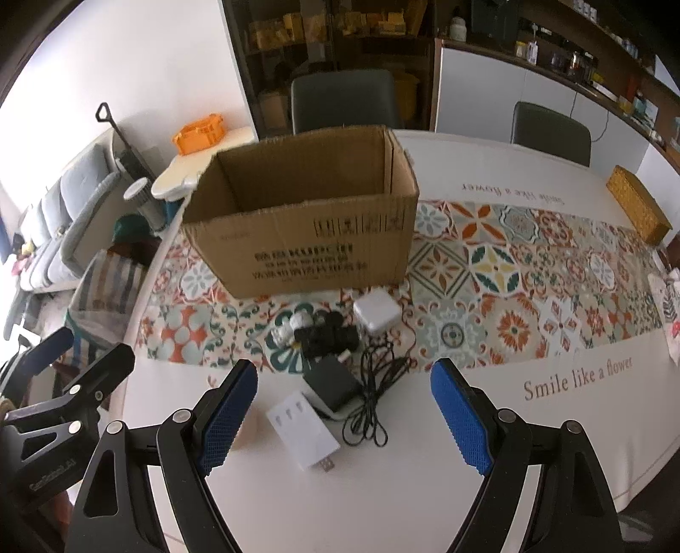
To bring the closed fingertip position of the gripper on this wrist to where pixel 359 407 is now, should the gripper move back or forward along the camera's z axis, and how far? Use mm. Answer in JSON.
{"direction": "forward", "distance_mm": 118}

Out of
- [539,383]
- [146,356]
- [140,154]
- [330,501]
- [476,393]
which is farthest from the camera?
[140,154]

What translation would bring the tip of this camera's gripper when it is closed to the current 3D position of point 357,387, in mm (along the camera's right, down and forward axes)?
(12, 55, 116)

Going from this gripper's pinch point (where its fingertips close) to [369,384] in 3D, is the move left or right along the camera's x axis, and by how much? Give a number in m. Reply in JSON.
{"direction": "right", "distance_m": 0.025}

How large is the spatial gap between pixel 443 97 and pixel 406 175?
0.933 metres

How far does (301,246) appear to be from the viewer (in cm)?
25.3

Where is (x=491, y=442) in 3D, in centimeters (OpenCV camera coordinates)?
(4.5, 4.5, 6.1)

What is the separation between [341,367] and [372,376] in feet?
0.108

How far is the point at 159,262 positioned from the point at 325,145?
0.363 meters

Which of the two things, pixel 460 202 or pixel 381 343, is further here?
pixel 460 202

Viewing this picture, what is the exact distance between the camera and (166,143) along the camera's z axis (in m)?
1.283

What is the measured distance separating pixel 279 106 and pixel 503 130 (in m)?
1.052

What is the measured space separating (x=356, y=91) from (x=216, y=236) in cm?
81.5

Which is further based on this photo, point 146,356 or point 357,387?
point 146,356

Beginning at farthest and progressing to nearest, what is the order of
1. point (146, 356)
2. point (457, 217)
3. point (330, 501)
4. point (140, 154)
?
point (140, 154) > point (457, 217) > point (146, 356) > point (330, 501)

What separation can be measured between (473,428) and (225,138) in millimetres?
1650

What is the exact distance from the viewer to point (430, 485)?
0.680 feet

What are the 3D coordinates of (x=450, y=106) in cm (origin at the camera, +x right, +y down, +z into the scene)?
(43.6, -76.7, 81.0)

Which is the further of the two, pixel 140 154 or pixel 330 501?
pixel 140 154

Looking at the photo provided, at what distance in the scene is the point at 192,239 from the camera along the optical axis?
0.750 ft

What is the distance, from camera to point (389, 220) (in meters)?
0.228

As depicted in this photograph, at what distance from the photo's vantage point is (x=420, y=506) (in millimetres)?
196

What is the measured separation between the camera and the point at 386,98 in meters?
0.718

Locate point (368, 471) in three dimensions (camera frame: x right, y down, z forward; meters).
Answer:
(0.025, 0.183, 0.223)

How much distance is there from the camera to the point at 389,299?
293 mm

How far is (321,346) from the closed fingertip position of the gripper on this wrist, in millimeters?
146

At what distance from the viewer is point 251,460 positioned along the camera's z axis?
0.234 meters
